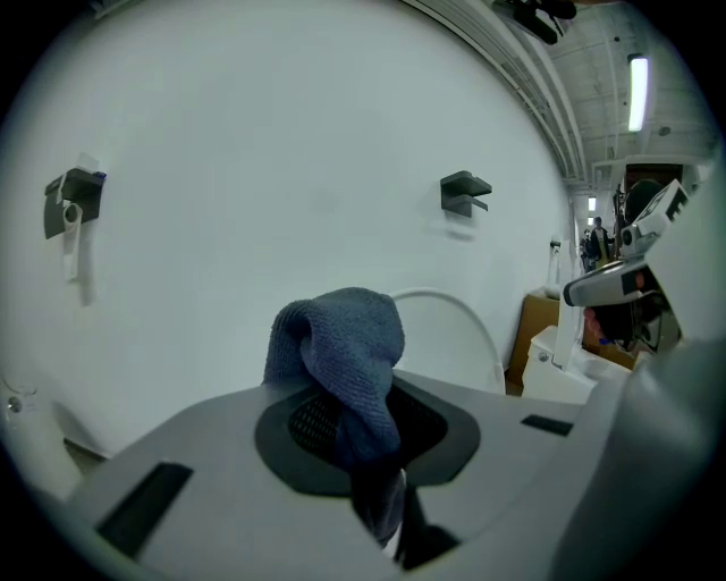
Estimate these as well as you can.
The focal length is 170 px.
does the point at <210, 280> sit closer to the lens than the point at <388, 353> does
Reply YES or NO.
NO

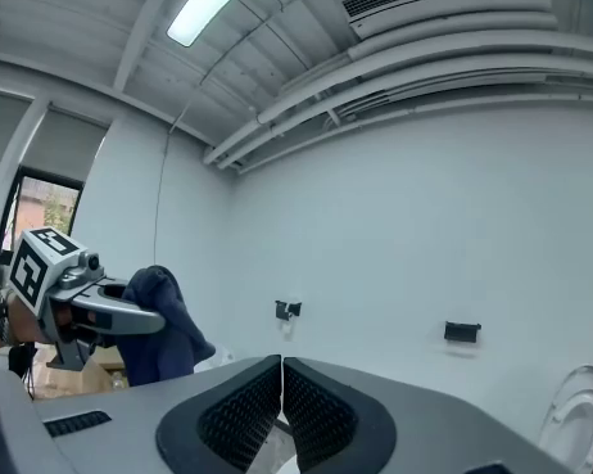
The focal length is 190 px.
does the point at <270, 184> sit closer to the lens than the point at <354, 251> does
Reply YES or NO.
NO

